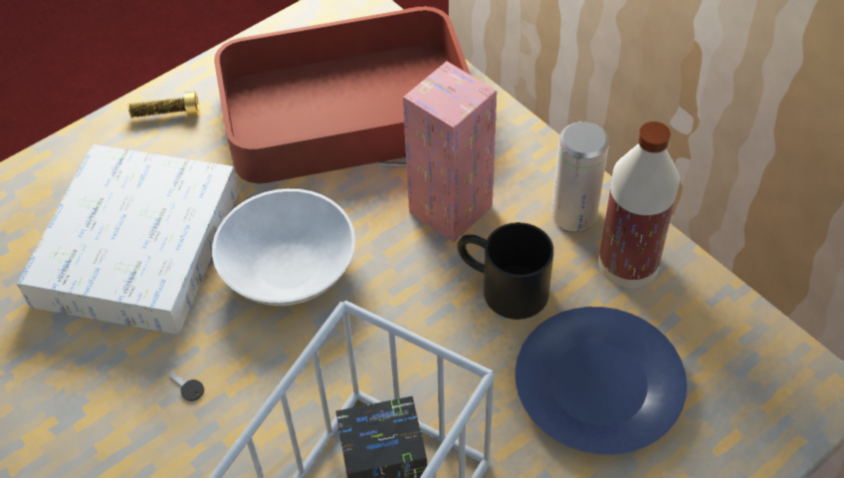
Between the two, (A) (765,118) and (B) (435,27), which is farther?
(B) (435,27)

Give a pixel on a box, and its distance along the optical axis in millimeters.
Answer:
(382, 440), 1005 millimeters

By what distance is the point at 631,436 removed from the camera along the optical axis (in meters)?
1.12

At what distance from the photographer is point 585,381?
1170 millimetres

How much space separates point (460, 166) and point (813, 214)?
474 millimetres

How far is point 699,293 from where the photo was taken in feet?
4.07

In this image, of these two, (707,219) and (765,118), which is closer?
(765,118)

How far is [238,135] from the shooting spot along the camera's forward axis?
139.7cm

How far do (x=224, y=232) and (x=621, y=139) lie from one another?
24.98 inches

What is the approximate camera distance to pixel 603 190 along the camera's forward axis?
1.33 m

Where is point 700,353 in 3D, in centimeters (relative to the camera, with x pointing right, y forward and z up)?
(29.5, 119.3, -12.1)

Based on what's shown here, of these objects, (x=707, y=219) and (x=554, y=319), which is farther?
(x=707, y=219)

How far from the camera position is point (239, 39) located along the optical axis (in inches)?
55.84

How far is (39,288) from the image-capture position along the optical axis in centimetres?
121.0

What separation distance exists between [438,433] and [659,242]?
30.9cm

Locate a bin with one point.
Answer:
(327, 91)

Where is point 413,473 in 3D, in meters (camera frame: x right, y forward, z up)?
(-0.008, 1.011, -0.210)

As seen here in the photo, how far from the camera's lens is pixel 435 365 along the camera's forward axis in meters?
1.19

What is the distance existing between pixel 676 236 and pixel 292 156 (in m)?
0.46
